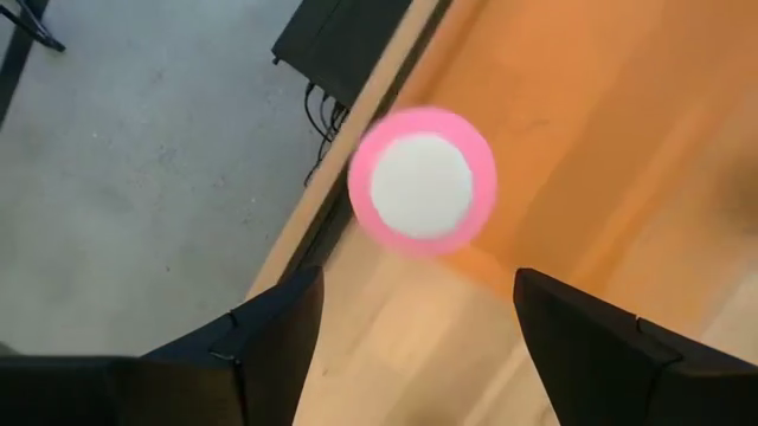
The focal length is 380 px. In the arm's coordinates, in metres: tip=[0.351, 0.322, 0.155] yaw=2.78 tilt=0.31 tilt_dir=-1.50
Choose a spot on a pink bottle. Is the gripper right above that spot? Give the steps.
Pink bottle: pixel (422, 179)
Spot straight below the gripper: (428, 229)
Error right in the image: about 0.002 m
Error up in the image: about 0.029 m
Image right, in the arm's axes = (cos(yaw), sin(yaw)) = (cos(2.78), sin(2.78)) = (-0.935, 0.354)
Image up, in the arm's axes = (-sin(yaw), cos(yaw)) = (-0.354, -0.935)
Move = error right * image right + error up * image up = 0.002 * (-0.935, 0.354) + 0.029 * (-0.354, -0.935) = (-0.012, -0.026) m
New position = tip + move = (0.351, 0.322) + (-0.012, -0.026) = (0.339, 0.296) m
Length of the move = sqrt((-0.012)^2 + (-0.026)^2) = 0.029 m
Lined up (within 0.02 m)? 0.029 >= 0.02, so no
